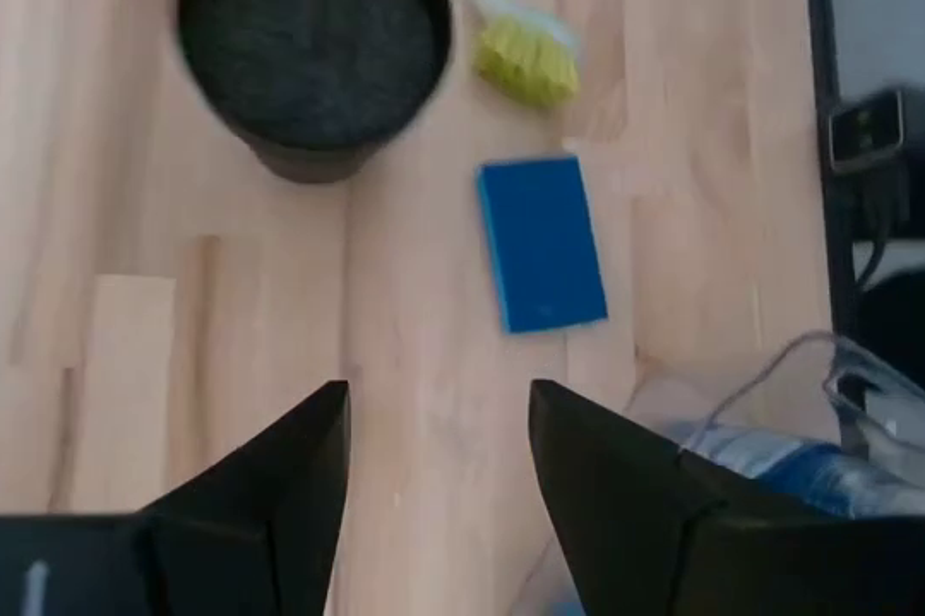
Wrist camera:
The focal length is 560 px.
### Does the end effector need a leftward or rightward shift to align with the blue rectangular sponge?
right

### Where do I need to move, side to side and up and down, to be pointing at the yellow-green brush in cm?
right by 7.0 centimeters, then up by 9.2 centimeters

### How far does the TCP still need to travel forward to reach the level of the yellow-green brush in cm?
26.8 centimeters

### Along the gripper's forward direction, how far do the fingertips have left to the blue rectangular sponge in cm?
22.4 centimeters

